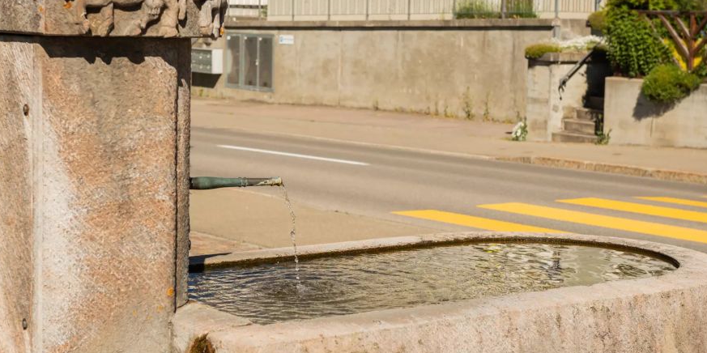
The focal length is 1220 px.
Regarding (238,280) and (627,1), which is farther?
(627,1)

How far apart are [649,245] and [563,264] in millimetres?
549

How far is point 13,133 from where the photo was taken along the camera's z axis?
14.6ft

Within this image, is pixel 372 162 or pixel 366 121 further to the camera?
pixel 366 121

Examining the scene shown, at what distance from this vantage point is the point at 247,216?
11587 millimetres

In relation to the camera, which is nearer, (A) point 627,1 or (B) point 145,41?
(B) point 145,41

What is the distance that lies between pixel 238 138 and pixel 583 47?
6.48m

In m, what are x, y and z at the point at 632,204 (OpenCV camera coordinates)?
(3.06, 0.31, 13.40)

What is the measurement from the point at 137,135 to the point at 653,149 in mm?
16153

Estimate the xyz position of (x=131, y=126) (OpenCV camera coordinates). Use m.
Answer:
(-0.82, -0.19, 4.53)

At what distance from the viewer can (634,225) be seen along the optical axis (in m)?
11.6

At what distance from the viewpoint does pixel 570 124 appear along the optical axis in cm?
2159

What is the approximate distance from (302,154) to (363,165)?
1.96 meters

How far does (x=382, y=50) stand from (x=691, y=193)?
15.1 meters

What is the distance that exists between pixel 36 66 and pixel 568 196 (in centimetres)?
1048

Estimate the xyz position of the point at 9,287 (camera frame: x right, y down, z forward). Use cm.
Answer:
(-129, 42, 456)

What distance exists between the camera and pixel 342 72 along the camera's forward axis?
30.6 m

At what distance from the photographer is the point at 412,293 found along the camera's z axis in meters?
5.77

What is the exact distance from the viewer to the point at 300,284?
19.3 feet

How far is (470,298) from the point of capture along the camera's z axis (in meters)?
5.62

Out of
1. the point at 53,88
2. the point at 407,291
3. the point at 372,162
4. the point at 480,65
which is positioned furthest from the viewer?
the point at 480,65

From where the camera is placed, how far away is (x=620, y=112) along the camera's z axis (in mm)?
20465

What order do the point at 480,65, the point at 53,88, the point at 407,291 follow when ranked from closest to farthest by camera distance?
1. the point at 53,88
2. the point at 407,291
3. the point at 480,65
